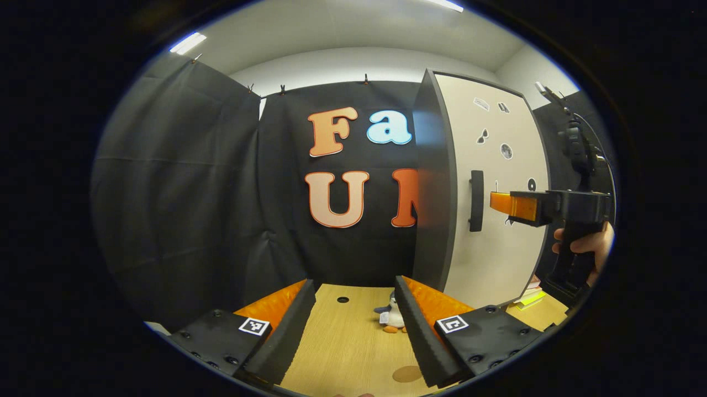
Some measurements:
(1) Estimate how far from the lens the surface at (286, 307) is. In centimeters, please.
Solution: about 9.6 cm
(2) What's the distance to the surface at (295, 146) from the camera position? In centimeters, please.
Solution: about 93.7 cm
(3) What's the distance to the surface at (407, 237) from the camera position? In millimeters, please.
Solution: about 843 mm
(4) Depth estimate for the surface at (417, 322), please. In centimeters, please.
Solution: about 7.6 cm
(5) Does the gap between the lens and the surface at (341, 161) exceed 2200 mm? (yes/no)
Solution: no
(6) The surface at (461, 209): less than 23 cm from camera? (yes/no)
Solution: no
